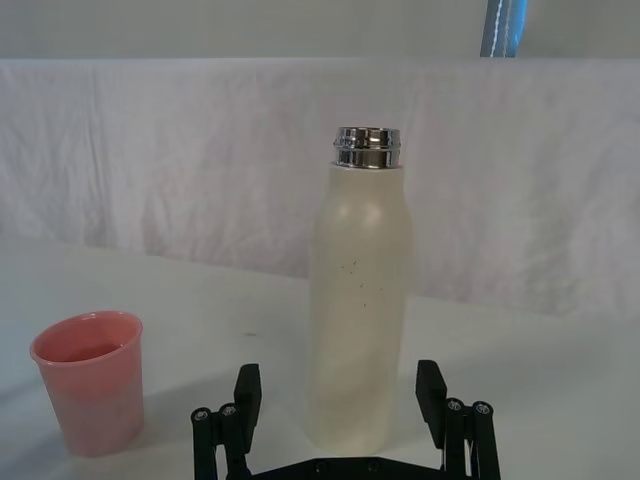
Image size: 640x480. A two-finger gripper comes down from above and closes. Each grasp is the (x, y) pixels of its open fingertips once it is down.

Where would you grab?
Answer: [[18, 391], [161, 350]]

